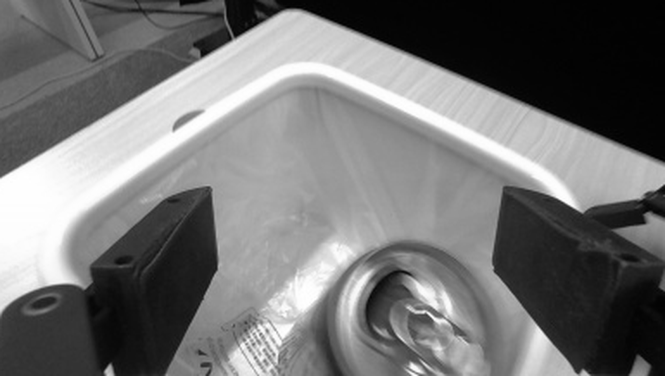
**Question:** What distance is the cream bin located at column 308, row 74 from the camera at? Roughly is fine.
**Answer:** 20 centimetres

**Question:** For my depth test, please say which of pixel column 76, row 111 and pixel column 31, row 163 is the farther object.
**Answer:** Pixel column 76, row 111

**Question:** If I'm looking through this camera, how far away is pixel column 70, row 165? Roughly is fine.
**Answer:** 34 centimetres

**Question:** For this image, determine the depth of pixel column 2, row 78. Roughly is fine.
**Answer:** 141 centimetres

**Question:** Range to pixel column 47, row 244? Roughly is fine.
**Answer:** 12 centimetres

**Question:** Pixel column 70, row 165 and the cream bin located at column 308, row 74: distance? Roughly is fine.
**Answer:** 27 centimetres

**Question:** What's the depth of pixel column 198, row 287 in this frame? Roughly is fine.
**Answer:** 9 centimetres

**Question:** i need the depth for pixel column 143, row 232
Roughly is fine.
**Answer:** 8 centimetres

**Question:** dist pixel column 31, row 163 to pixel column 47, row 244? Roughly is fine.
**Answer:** 28 centimetres

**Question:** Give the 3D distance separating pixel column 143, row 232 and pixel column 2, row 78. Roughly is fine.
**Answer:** 186 centimetres

